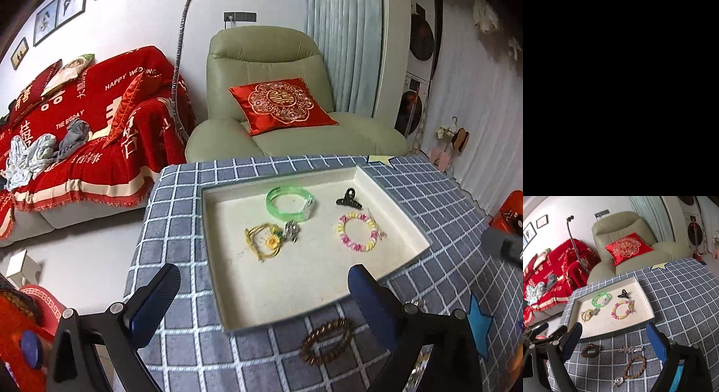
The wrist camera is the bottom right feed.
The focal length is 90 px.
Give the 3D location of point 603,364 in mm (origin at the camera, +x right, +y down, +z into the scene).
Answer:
(-42, 181, 186)

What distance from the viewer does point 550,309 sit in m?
1.089

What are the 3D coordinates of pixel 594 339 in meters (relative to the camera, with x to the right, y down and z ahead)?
(-0.075, 0.133, 0.240)

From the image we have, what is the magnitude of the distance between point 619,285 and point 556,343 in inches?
13.25

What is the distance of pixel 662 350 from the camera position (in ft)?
0.211

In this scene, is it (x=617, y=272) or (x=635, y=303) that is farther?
(x=617, y=272)

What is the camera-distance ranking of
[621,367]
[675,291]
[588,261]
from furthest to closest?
[588,261] > [675,291] > [621,367]

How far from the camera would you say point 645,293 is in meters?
0.324

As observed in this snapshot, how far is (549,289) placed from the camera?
3.643ft

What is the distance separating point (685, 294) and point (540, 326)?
461 millimetres

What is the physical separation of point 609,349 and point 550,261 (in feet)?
5.744

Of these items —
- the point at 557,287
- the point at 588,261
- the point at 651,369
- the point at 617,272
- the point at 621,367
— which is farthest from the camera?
the point at 588,261

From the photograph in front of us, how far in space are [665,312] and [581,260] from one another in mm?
1077

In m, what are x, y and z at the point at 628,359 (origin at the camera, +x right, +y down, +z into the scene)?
(0.021, 0.154, 0.182)

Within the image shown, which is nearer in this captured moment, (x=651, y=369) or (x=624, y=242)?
(x=651, y=369)

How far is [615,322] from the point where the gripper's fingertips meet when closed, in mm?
152

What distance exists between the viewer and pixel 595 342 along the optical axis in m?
0.242

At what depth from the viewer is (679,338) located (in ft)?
0.570

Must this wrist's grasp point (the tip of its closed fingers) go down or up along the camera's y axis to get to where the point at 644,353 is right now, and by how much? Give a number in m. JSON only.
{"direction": "down", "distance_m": 0.094}

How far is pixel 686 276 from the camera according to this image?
0.311 metres

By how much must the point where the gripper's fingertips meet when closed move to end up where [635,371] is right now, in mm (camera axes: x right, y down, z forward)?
(47, 128, 27)

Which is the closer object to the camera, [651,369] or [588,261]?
[651,369]

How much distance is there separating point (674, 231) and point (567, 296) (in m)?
1.527

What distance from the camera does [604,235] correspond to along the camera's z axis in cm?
103.4

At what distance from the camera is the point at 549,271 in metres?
1.299

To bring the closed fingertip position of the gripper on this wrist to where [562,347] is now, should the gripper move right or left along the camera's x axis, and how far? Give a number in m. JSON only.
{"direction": "left", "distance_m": 0.041}

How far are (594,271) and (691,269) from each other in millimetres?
727
